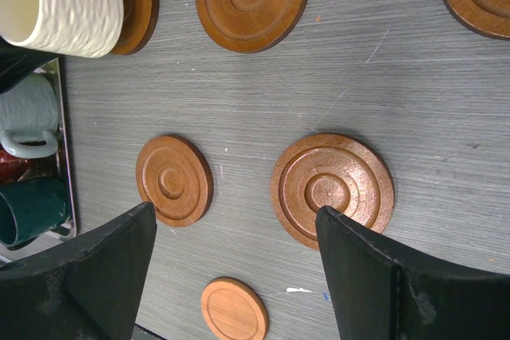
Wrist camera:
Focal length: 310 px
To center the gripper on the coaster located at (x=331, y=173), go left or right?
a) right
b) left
a) right
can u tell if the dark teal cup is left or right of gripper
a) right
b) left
b) left
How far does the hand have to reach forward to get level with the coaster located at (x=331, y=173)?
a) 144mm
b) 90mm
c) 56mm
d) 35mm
b) 90mm
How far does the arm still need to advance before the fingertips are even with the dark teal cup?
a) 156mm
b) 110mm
a) 156mm
